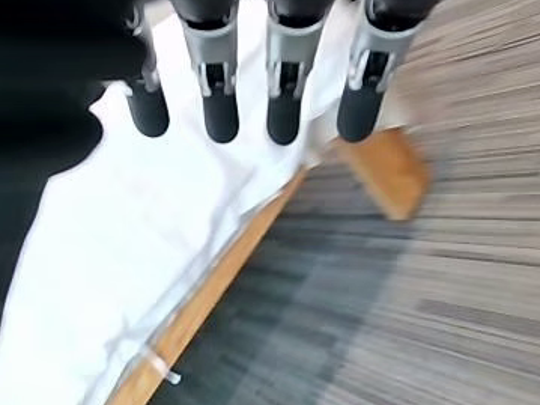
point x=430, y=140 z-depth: 112 centimeters
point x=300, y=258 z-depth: 113 centimeters
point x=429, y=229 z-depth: 93 centimeters
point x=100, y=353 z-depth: 59 centimeters
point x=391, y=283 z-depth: 90 centimeters
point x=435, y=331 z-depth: 78 centimeters
